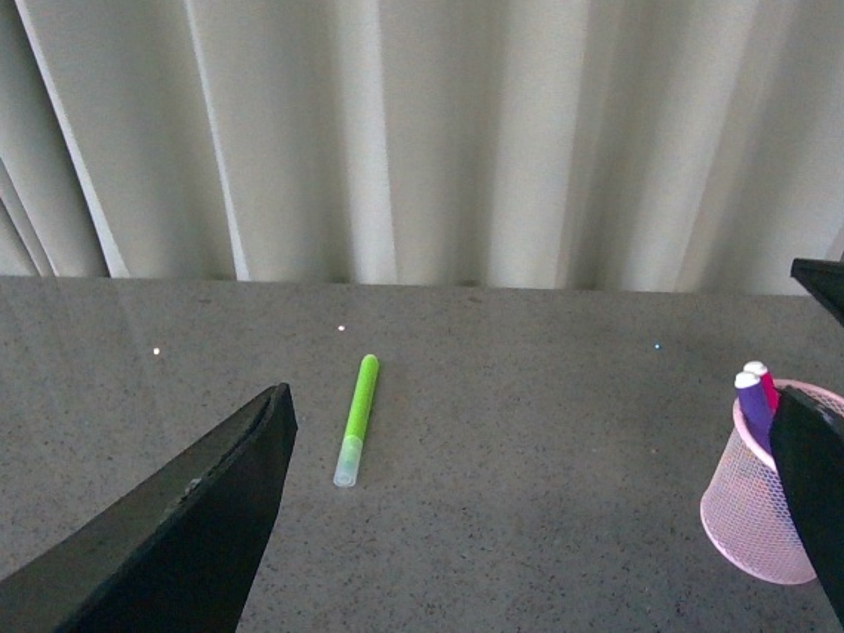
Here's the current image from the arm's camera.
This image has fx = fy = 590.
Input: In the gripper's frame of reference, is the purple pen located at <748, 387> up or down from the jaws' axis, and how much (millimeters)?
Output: It's 160 millimeters down in the gripper's frame.
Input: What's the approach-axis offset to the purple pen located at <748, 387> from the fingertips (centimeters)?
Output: Something like 19.6 centimeters.
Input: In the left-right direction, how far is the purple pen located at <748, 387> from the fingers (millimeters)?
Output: 155 millimeters right, approximately.
